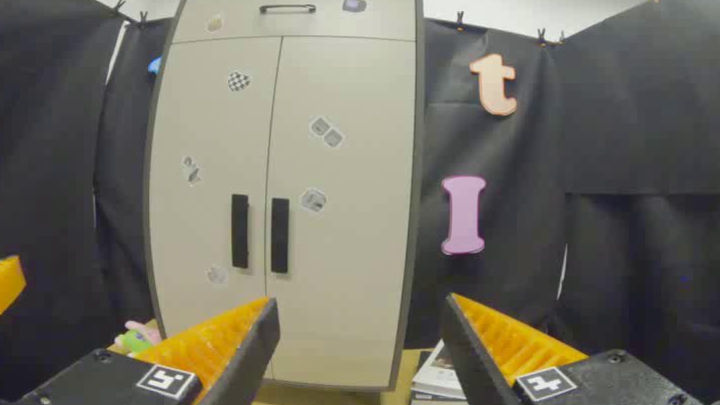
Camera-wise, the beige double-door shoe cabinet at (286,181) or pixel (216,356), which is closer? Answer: pixel (216,356)
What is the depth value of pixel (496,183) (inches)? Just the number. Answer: 43.2
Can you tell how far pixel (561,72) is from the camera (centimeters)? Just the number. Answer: 110.2
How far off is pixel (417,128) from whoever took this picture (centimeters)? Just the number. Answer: 54.4
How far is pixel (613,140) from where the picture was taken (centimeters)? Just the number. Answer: 87.0
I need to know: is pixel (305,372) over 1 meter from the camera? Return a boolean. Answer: false
